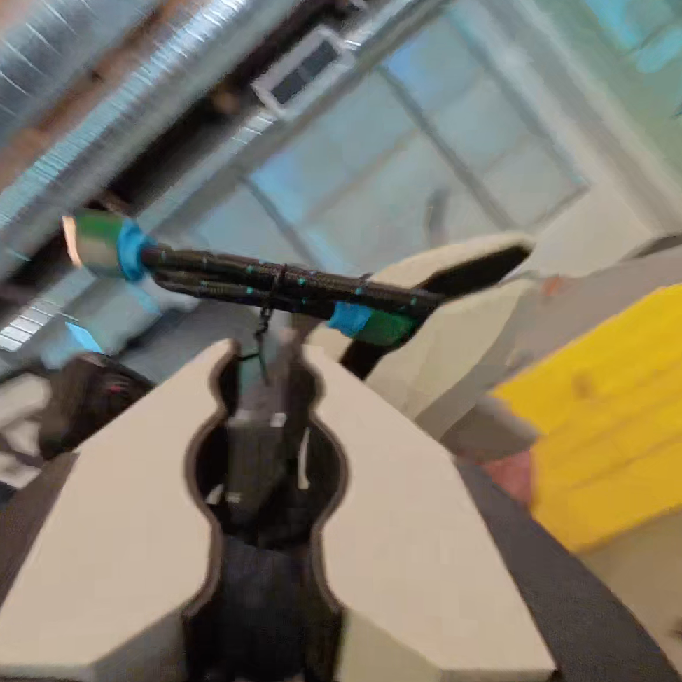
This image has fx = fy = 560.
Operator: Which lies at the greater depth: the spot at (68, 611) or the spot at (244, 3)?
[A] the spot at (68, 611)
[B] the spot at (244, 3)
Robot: [B]
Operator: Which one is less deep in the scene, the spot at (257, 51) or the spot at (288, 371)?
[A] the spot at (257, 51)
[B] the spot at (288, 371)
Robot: [B]
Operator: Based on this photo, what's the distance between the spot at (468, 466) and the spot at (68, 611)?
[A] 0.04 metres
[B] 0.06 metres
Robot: [B]
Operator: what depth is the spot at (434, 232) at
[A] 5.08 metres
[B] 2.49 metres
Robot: [A]
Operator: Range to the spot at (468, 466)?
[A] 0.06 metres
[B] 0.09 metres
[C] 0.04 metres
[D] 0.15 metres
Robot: [B]
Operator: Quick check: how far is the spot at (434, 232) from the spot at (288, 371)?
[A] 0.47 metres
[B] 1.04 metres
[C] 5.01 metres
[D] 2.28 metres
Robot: [C]
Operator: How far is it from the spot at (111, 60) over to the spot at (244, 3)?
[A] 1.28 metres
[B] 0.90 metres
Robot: [B]
